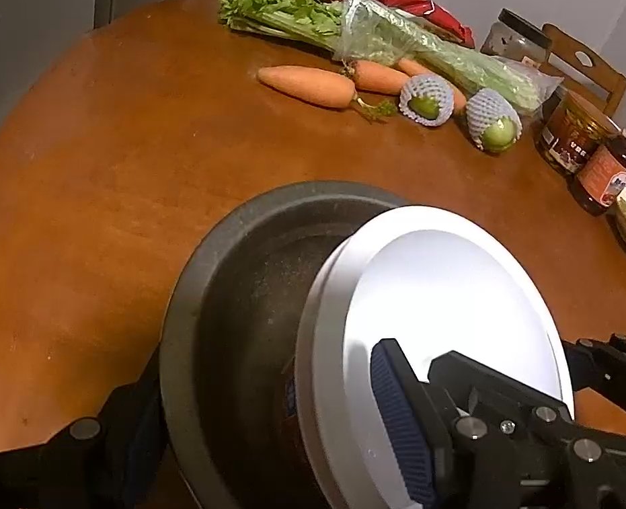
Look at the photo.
Input: how about the spot at pixel (399, 72), is it farther than 20 cm from the camera
(yes/no)
Output: Yes
Input: Looking at this photo, is the spot at pixel (216, 373) or the spot at pixel (257, 181) farther from where the picture was taken?
Output: spot at pixel (257, 181)
Input: Estimate how far from the lens the spot at pixel (329, 386) is. Answer in centimetres. Digits only.
Output: 8.9
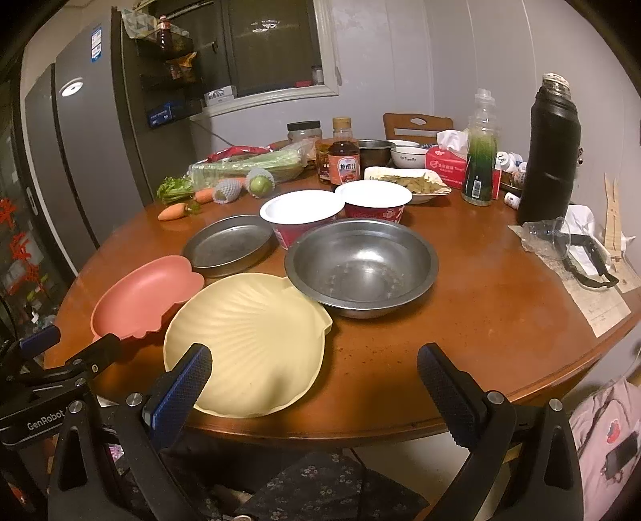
Input: how about the spot at pixel (477, 218), is it farther than 10 cm from the camera
(yes/no)
Output: Yes
Input: Looking at this photo, is the spot at pixel (376, 191) or the spot at pixel (418, 181) farther from where the picture was taken?
Output: spot at pixel (418, 181)
Input: Estimate how far from the lens the spot at pixel (355, 155) is. Answer in centimetres. Digits only.
Output: 42.5
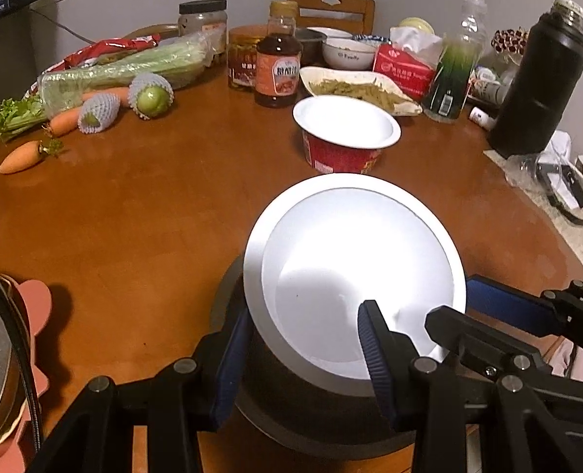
Input: how about the spot at pixel (179, 165), is it farther than 70 cm from the camera
(yes/no)
Output: No
Input: Looking at this photo, is the spot at pixel (439, 39) or the spot at pixel (528, 259) farther from where the picture was taken?
Output: spot at pixel (439, 39)
Input: Estimate how far from the lens the spot at pixel (233, 462) is. Answer in centimetres. Digits only.
Output: 13.3
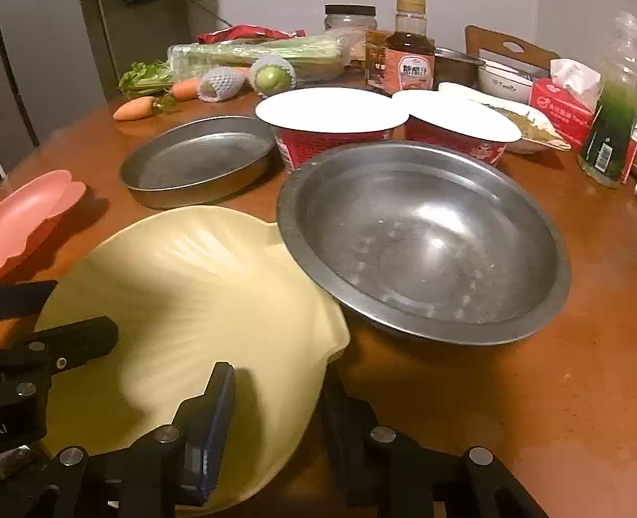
Input: how about the spot at pixel (178, 214), is it farther than 9 cm from the camera
(yes/no)
Output: Yes
Input: Looking at this photo, is the spot at pixel (492, 283) or the spot at pixel (399, 106) farther from where the picture was taken?
Output: spot at pixel (399, 106)
Input: Estimate how far from the lens the spot at pixel (357, 182) is. Answer in centimetres. Digits only.
Output: 19.0
